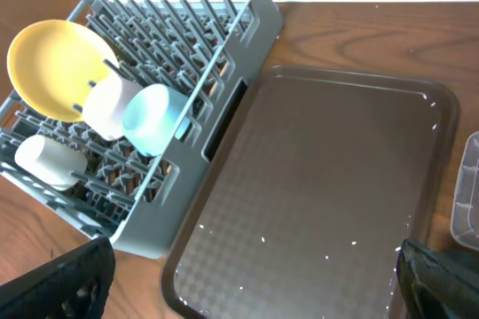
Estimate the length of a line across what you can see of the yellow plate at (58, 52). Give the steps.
Real size: about 17.5 cm
Edge pixels: (30, 105), (82, 26)
Size in the image = sqrt((82 - 30)^2 + (105 - 26)^2) = 95 px
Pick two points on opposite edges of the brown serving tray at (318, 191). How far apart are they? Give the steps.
Real size: about 30.0 cm
Edge pixels: (208, 172), (427, 232)
Size in the image = sqrt((427 - 208)^2 + (232 - 172)^2) = 227 px
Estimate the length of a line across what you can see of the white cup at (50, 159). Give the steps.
Real size: about 6.5 cm
Edge pixels: (39, 178), (60, 144)
Size in the image = sqrt((60 - 39)^2 + (178 - 144)^2) = 40 px
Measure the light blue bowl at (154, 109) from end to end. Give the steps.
Real size: about 10.5 cm
Edge pixels: (137, 150), (164, 85)
Size in the image = sqrt((164 - 137)^2 + (150 - 85)^2) = 70 px
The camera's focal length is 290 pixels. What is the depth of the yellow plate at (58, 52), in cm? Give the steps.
Distance from the camera = focal length * real size / size in the image = 290 * 17.5 / 95 = 53.4 cm
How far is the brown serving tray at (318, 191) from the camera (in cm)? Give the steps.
Distance from the camera = focal length * real size / size in the image = 290 * 30.0 / 227 = 38.3 cm
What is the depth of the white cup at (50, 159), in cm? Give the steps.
Distance from the camera = focal length * real size / size in the image = 290 * 6.5 / 40 = 47.1 cm
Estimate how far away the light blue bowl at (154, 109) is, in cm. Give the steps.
Distance from the camera = focal length * real size / size in the image = 290 * 10.5 / 70 = 43.5 cm
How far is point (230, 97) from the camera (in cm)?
46.5
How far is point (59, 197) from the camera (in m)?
0.473
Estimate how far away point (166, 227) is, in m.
0.418
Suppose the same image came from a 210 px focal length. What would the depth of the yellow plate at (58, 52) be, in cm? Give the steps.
Distance from the camera = focal length * real size / size in the image = 210 * 17.5 / 95 = 38.7 cm
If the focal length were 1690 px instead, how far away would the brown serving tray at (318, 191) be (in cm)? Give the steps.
Distance from the camera = focal length * real size / size in the image = 1690 * 30.0 / 227 = 223.3 cm
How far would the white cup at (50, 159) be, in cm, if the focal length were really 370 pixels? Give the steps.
Distance from the camera = focal length * real size / size in the image = 370 * 6.5 / 40 = 60.1 cm
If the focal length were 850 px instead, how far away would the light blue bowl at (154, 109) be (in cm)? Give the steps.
Distance from the camera = focal length * real size / size in the image = 850 * 10.5 / 70 = 127.5 cm
